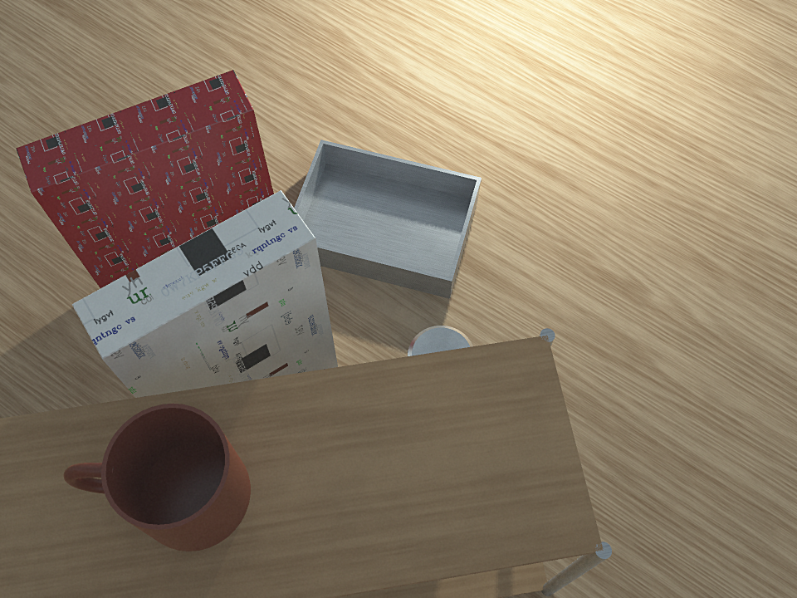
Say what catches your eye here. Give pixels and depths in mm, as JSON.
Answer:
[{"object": "box", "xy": [217, 307], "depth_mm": 656}, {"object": "mug", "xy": [171, 477], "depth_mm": 626}]

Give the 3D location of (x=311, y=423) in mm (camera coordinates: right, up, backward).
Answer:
(-67, -96, -648)

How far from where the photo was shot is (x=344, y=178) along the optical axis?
1.03 metres

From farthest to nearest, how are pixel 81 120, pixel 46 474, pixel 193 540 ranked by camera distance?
pixel 81 120 > pixel 46 474 > pixel 193 540

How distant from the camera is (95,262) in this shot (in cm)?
84.2

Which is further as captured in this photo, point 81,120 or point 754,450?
point 81,120

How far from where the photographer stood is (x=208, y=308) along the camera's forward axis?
649mm

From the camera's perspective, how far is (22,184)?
1.03 metres

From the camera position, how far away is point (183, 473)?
2.058ft

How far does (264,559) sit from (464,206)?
0.54m

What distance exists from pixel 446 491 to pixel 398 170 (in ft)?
1.60

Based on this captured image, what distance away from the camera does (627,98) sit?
109.2 centimetres

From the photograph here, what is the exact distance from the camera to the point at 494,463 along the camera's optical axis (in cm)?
63.5

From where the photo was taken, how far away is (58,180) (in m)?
0.72

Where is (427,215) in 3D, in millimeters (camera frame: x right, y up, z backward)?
(35, 100, -1013)

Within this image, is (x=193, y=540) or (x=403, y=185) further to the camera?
(x=403, y=185)

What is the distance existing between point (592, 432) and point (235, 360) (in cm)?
39.4

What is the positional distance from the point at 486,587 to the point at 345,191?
19.09 inches
